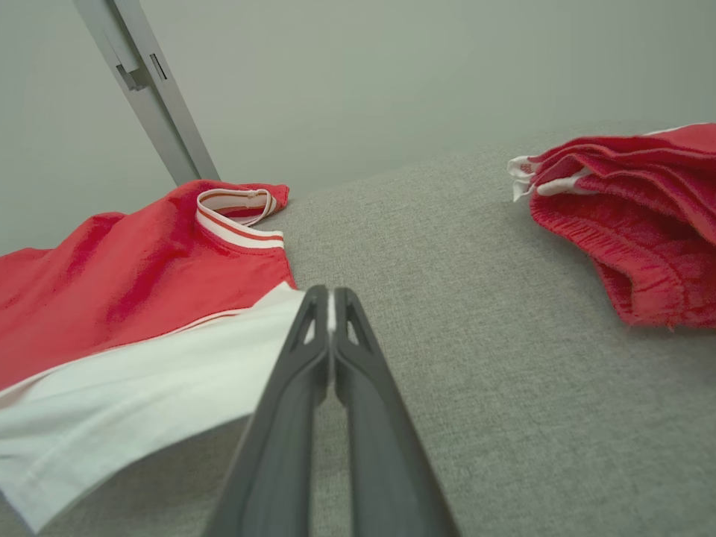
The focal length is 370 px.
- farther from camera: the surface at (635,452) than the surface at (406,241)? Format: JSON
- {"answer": false}
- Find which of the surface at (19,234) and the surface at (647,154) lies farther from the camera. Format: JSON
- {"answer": "surface at (19,234)"}
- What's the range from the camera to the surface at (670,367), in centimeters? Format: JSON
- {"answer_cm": 15.1}
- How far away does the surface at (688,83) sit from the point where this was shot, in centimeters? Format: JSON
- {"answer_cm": 63.8}
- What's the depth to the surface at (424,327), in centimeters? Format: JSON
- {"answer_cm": 18.4}
